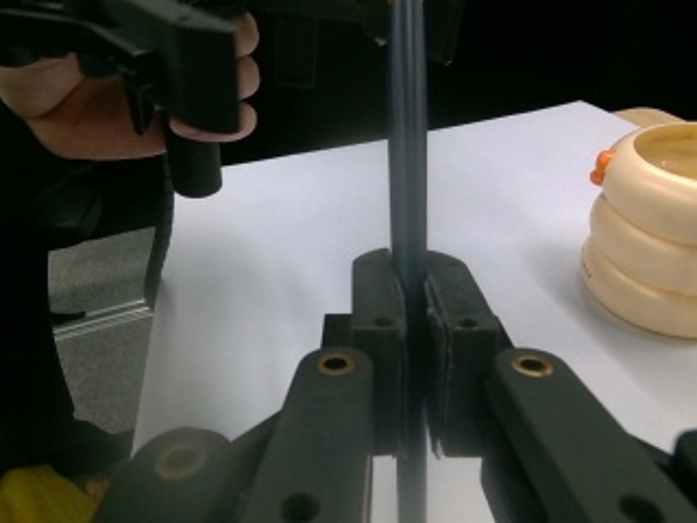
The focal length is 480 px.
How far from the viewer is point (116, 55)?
122mm

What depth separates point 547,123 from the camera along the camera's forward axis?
21.08 inches

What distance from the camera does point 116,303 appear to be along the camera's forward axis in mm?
1515

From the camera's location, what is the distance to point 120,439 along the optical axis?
423 millimetres

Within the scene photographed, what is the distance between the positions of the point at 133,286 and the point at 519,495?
5.534ft

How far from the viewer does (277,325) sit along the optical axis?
0.318 meters

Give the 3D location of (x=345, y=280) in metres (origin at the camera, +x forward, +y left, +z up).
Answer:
(0.349, 0.002, -0.014)

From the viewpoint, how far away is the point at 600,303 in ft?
0.985

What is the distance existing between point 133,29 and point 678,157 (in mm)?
305

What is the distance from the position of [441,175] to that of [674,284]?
0.820ft

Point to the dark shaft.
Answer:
(404, 164)

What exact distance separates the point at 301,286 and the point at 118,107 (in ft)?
0.549

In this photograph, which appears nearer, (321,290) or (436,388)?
(436,388)

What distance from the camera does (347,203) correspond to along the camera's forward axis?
43.7cm

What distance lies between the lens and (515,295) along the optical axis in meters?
0.316

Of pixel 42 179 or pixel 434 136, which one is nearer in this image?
pixel 42 179

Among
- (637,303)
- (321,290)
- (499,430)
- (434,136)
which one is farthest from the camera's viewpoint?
(434,136)

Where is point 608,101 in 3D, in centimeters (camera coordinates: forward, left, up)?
(107.0, -60.3, 37.1)
